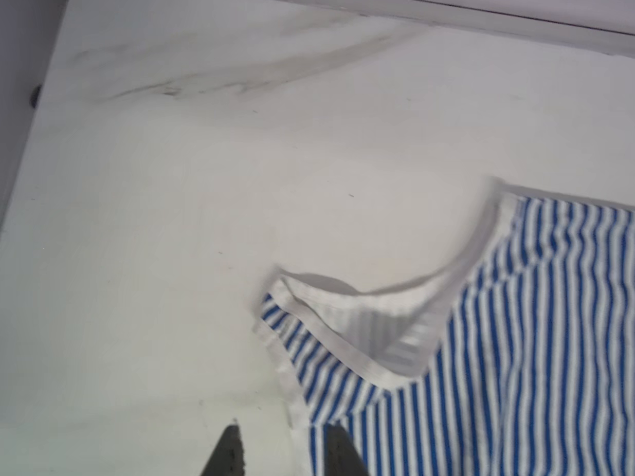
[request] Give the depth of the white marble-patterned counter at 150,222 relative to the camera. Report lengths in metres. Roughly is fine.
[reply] 0.27 m
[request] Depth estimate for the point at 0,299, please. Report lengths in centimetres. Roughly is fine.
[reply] 27 cm
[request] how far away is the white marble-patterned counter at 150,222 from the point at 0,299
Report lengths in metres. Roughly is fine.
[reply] 0.14 m
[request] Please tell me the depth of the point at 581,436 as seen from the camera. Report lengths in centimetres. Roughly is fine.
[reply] 24 cm
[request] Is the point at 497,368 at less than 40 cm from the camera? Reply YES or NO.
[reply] YES
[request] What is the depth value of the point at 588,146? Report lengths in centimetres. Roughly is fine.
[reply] 27 cm
